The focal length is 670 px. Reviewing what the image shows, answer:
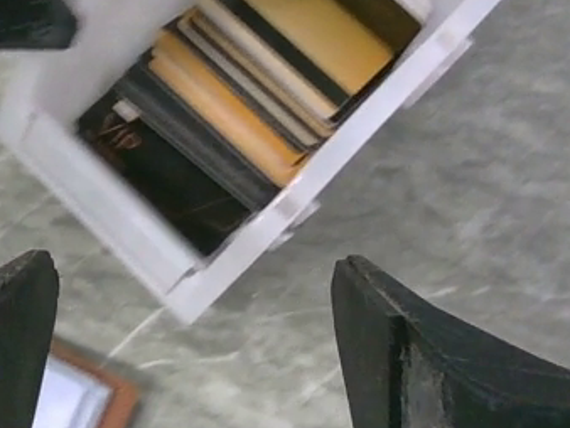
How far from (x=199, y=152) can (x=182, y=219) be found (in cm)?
3.1

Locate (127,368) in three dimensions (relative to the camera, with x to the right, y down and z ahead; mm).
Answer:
(-72, 70, 299)

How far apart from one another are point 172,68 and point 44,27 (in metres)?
0.100

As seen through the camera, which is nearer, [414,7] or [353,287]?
[353,287]

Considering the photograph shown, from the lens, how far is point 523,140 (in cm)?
33.6

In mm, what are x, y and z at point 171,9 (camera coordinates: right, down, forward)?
(-52, -94, 296)

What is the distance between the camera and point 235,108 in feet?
0.982

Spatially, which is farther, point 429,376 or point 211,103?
point 211,103

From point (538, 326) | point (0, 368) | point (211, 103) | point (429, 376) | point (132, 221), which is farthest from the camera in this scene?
point (538, 326)

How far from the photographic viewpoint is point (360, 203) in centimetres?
32.2

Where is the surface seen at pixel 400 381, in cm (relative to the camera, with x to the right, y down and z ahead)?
(1.6, 2.4, 9.9)

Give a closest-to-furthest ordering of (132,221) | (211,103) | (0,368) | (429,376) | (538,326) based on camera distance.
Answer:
1. (429,376)
2. (0,368)
3. (132,221)
4. (211,103)
5. (538,326)

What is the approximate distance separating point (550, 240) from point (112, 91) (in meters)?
0.220

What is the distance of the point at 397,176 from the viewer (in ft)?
1.070

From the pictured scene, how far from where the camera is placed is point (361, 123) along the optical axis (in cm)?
24.4

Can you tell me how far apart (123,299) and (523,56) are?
231mm

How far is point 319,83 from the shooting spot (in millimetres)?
303

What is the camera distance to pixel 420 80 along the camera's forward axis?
0.819 ft

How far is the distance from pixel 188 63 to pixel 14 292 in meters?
0.199

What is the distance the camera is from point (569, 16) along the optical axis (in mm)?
349

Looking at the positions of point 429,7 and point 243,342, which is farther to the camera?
point 243,342

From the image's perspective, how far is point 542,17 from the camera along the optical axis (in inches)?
13.66

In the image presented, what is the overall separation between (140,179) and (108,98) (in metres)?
0.041
